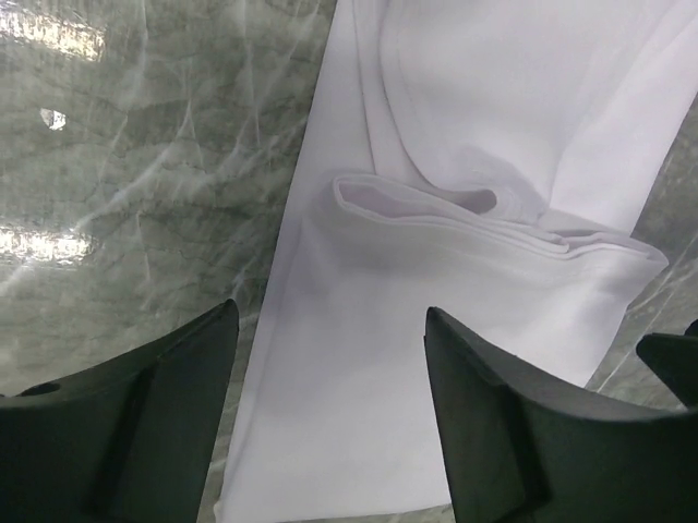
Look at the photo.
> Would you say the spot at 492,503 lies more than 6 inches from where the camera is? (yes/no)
No.
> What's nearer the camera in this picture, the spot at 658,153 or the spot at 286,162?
The spot at 286,162.
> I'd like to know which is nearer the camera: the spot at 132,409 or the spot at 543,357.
The spot at 132,409.
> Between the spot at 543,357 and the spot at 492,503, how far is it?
Approximately 8.2 inches.
